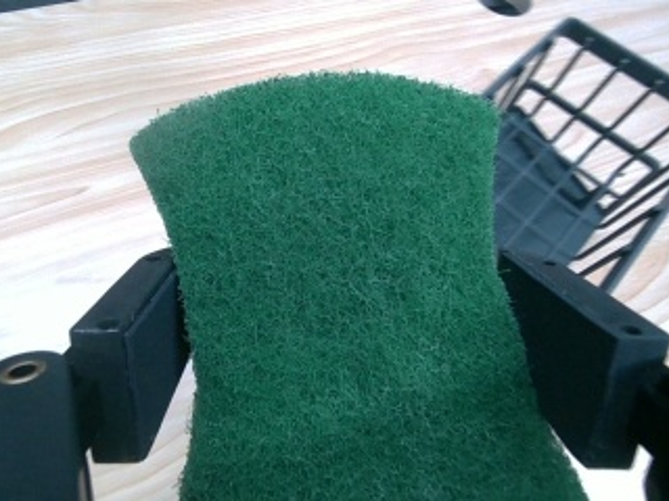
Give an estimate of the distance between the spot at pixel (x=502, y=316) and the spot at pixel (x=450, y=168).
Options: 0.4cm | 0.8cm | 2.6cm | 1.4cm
2.6cm

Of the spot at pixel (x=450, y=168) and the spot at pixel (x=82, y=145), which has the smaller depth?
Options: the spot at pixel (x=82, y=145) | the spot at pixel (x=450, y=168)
the spot at pixel (x=450, y=168)

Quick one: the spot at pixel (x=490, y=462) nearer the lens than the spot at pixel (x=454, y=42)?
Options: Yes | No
Yes

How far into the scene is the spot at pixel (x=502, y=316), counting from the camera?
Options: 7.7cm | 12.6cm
7.7cm

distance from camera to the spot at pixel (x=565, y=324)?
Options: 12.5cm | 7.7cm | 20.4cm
7.7cm

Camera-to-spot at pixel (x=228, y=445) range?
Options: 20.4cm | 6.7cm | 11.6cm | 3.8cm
6.7cm

